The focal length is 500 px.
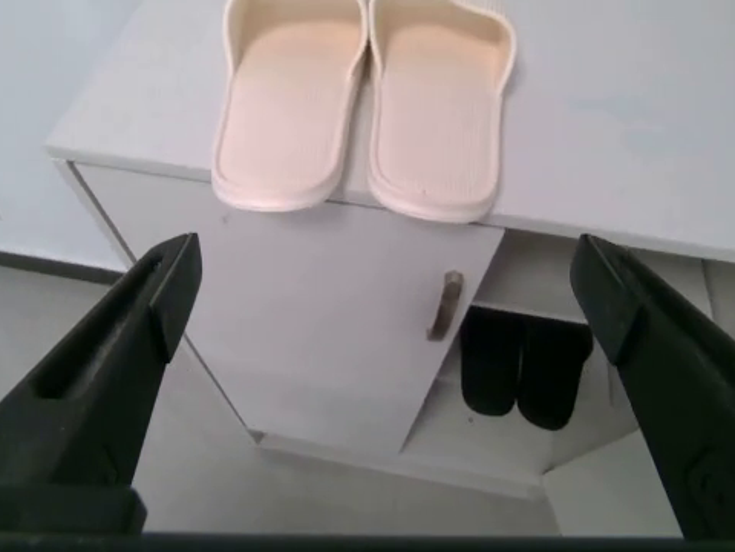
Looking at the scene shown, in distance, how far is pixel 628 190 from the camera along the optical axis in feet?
1.041

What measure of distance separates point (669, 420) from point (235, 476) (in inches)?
37.20

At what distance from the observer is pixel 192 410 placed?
0.964m

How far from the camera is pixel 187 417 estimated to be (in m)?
0.959

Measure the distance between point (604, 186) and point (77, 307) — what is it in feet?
3.441

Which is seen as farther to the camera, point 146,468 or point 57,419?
point 146,468

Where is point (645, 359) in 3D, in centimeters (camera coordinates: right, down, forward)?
(5.3, 1.6, 9.7)

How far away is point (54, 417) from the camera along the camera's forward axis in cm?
7.0

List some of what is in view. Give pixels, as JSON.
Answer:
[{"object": "cream slippers", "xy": [437, 120]}, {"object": "handle", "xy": [446, 304]}]

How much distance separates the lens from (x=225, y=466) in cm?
92.2

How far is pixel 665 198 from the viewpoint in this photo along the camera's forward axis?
315mm

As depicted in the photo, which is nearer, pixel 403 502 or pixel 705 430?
pixel 705 430

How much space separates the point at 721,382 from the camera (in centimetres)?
8.0

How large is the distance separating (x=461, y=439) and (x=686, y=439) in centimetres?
78.4

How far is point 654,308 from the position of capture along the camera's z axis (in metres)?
0.096

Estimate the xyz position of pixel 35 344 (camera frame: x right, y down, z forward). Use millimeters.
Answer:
(-684, 141, 1009)

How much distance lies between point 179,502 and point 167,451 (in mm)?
94
